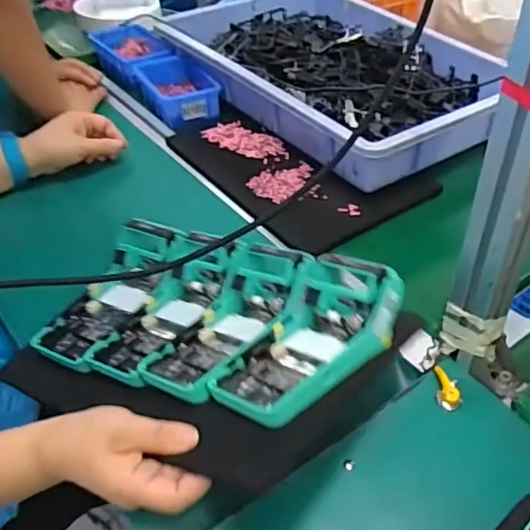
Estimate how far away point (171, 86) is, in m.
0.933
